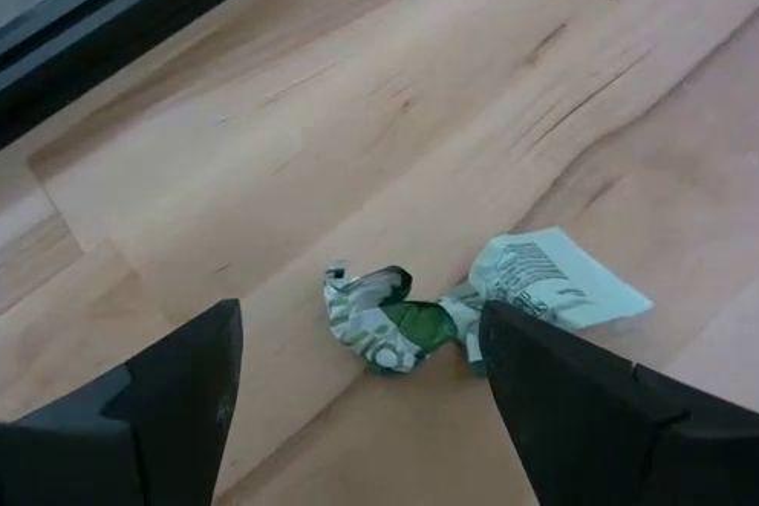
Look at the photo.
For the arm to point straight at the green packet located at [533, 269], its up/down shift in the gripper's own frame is 0.2 cm up.
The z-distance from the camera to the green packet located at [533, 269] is 13.0 cm.
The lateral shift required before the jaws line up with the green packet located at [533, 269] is 4.7 cm right.
